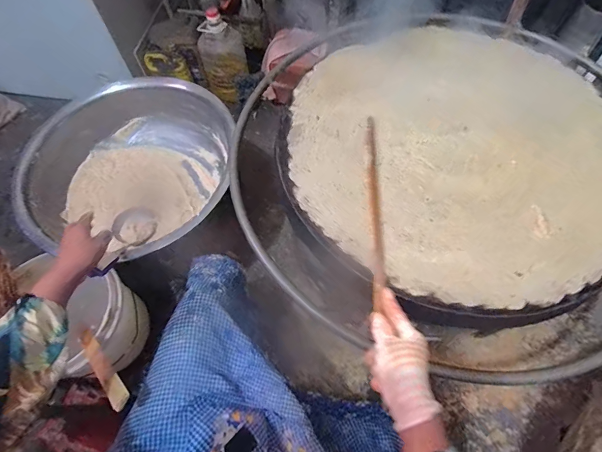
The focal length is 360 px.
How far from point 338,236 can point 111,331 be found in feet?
1.681

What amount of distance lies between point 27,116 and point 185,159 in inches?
44.66

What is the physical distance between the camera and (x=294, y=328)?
1016 mm

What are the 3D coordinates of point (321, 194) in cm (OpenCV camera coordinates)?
(3.6, -5.4, 61.5)

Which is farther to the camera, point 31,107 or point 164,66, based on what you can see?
point 31,107

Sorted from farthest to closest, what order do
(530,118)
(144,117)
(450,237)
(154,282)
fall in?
1. (144,117)
2. (154,282)
3. (530,118)
4. (450,237)

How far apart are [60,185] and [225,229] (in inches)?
19.17

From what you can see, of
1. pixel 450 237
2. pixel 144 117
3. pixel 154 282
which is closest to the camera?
pixel 450 237

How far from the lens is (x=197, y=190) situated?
0.964 meters

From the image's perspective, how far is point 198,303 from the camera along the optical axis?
23.09 inches

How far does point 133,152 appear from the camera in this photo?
1.066 m

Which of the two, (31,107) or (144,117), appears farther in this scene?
(31,107)

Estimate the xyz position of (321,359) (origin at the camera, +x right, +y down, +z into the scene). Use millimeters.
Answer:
(55, 362, 978)

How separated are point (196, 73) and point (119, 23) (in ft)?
1.052

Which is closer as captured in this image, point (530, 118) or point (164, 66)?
point (530, 118)

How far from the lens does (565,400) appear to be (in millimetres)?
939

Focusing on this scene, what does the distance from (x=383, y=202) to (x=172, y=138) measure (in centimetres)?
74.9

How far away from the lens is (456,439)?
2.971 feet

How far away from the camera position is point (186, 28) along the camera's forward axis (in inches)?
49.33

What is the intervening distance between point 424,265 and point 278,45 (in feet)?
3.591

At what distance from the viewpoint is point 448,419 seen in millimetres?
930

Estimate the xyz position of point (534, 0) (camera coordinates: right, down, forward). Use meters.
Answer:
(0.761, -0.733, 1.185)

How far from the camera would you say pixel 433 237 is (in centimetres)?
58.4
